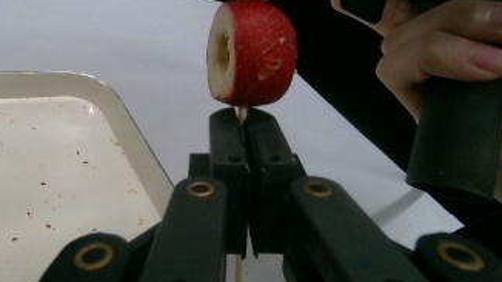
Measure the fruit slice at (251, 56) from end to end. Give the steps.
True span ≈ 2.8 cm
Endpoints: (251, 0), (251, 105)
Span in pixels = 105 - 0 = 105 px
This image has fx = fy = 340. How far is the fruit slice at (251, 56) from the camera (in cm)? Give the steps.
Distance = focal length * true span / span in pixels = 340 * 2.8 / 105 = 9.1 cm
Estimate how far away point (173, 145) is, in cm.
26.1
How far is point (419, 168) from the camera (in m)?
0.110
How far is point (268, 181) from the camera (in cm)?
7.6
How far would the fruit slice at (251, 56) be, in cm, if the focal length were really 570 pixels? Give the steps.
Distance = focal length * true span / span in pixels = 570 * 2.8 / 105 = 15.2 cm
